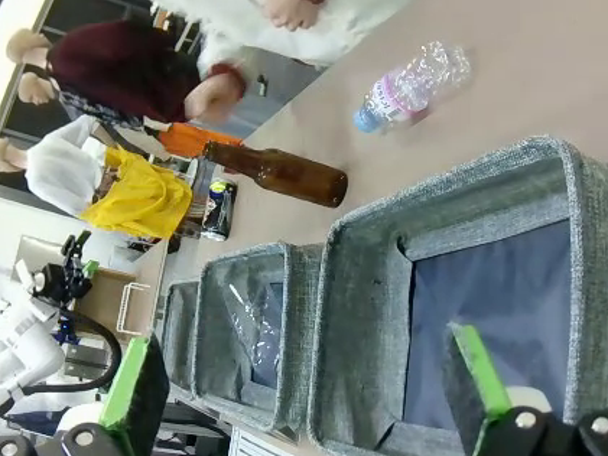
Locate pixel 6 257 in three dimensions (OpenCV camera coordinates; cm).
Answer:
(-343.5, 37.2, 540.4)

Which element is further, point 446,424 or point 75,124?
point 75,124

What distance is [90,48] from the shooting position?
6.958 feet

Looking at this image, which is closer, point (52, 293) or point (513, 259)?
point (513, 259)

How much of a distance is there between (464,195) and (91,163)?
2.61 metres

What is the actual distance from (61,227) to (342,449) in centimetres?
627.4

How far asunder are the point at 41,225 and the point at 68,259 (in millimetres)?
5366

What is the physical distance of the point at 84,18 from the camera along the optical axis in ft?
15.73

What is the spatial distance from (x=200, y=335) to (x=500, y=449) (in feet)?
2.45

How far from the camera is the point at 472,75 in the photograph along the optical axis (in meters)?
0.51

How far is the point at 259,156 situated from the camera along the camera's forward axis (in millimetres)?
653

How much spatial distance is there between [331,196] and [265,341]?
243 mm

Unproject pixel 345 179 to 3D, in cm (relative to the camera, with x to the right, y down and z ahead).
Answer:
(5.6, -6.4, 69.5)

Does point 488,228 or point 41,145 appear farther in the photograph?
point 41,145

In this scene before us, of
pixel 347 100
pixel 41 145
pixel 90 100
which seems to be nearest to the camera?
pixel 347 100

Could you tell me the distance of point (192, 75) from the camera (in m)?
2.31

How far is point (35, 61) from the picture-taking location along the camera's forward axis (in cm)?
224.7

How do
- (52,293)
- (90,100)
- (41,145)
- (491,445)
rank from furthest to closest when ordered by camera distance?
(41,145)
(90,100)
(52,293)
(491,445)

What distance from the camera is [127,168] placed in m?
2.75

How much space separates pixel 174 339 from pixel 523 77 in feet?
2.92

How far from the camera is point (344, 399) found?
0.50 meters

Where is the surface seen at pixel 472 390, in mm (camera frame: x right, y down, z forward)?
(41, 39, 118)

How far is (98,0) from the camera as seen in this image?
15.595ft
